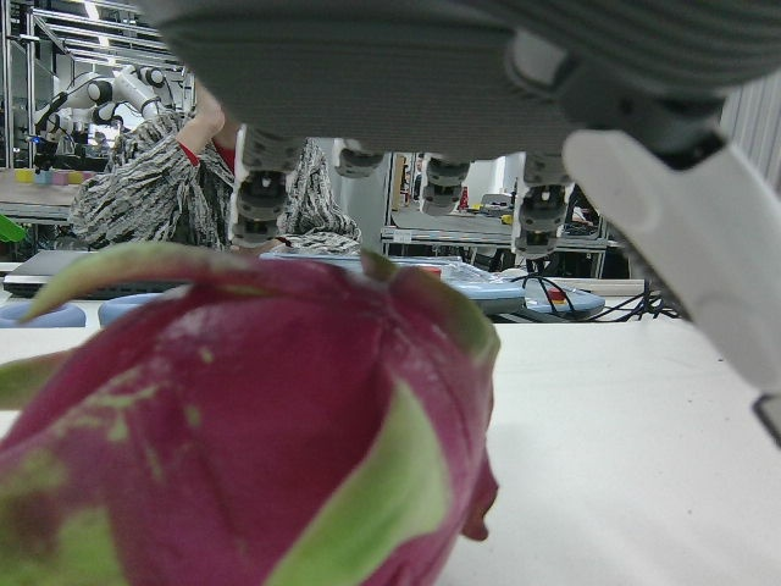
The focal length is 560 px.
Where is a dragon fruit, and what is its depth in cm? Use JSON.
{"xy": [275, 426], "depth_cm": 10.8}
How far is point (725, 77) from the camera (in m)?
0.068
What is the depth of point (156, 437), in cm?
10.3
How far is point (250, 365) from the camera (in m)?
0.113
